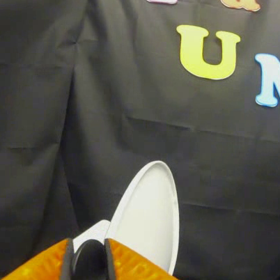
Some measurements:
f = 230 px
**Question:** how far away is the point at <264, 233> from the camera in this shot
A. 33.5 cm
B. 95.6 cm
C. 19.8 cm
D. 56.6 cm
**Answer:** B. 95.6 cm

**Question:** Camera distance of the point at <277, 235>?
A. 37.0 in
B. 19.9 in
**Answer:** A. 37.0 in

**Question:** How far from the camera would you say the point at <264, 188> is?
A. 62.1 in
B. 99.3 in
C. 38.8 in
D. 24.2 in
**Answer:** C. 38.8 in

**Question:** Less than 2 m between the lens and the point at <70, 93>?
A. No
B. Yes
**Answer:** B. Yes

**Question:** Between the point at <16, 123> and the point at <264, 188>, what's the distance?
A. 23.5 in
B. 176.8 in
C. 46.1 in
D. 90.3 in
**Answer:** C. 46.1 in

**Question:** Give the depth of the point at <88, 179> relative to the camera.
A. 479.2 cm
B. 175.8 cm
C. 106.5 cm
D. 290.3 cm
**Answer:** C. 106.5 cm

